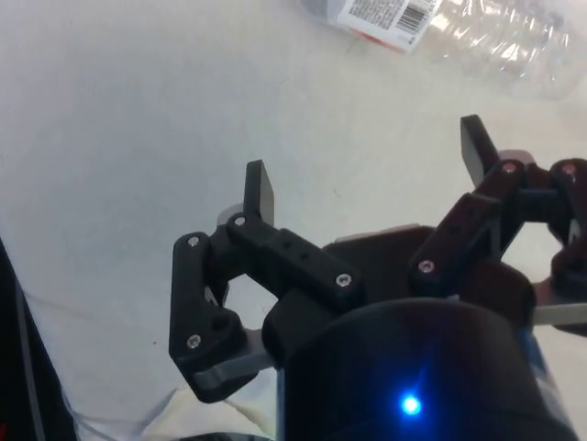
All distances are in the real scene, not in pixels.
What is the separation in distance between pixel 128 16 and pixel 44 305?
12.68 inches

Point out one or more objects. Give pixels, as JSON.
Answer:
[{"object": "bottle", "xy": [440, 19]}]

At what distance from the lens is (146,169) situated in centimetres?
45.5

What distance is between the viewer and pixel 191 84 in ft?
1.33

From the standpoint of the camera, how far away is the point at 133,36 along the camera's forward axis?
382 mm

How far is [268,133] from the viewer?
433 mm

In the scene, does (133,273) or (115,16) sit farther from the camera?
(133,273)

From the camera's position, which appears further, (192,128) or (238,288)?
(238,288)

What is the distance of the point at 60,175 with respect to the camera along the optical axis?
45.8 centimetres

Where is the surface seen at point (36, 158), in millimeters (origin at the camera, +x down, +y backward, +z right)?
(-57, -448, -206)

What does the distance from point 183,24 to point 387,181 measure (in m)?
0.20

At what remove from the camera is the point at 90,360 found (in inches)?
24.69

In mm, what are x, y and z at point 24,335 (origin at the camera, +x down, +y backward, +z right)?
(110, -587, -283)

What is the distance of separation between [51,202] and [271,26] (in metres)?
0.24

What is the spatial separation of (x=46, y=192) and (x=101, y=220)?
0.05 meters

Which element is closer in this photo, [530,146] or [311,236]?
[530,146]

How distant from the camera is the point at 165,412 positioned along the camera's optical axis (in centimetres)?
67.7

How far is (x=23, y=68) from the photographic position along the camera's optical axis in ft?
1.30
